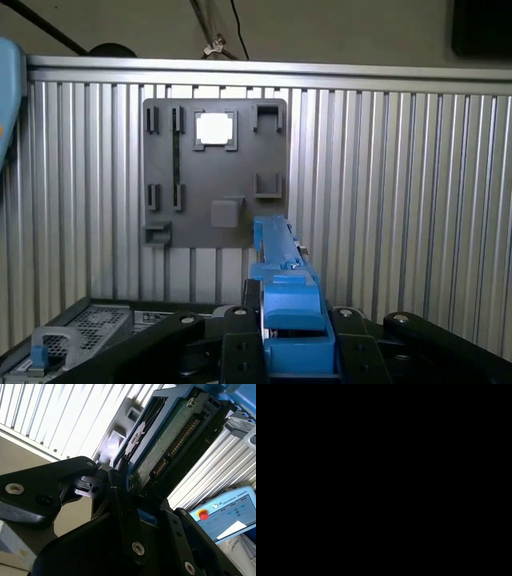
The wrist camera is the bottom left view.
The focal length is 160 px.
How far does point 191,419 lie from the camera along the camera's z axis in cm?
9.3

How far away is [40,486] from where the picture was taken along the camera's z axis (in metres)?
0.075

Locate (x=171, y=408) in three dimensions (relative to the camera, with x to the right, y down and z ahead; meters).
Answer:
(0.032, -0.051, 0.114)

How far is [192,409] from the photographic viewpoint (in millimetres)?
94

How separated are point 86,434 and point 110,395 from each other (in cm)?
12.1

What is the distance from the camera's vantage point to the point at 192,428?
94 mm

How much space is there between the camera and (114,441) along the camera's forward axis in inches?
17.23

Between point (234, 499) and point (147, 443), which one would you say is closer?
point (147, 443)

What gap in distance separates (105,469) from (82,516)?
1.639 m

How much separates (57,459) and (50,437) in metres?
0.070

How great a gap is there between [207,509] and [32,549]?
0.565m

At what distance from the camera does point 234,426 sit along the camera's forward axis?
393mm

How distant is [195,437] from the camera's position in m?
0.094

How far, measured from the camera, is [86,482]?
0.107 m

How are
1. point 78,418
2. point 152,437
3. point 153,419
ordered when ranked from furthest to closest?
1. point 78,418
2. point 153,419
3. point 152,437

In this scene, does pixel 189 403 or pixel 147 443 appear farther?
pixel 147 443

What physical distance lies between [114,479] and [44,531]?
5.9 centimetres

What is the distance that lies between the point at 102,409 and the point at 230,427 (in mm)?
346

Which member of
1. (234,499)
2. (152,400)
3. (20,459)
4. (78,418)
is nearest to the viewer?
(152,400)

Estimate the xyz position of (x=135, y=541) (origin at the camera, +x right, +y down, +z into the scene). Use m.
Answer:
(0.004, 0.027, 0.070)

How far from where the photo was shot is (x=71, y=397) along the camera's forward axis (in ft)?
1.296

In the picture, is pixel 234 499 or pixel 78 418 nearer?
pixel 78 418

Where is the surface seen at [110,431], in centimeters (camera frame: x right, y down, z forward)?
(-4.6, -13.0, 43.1)
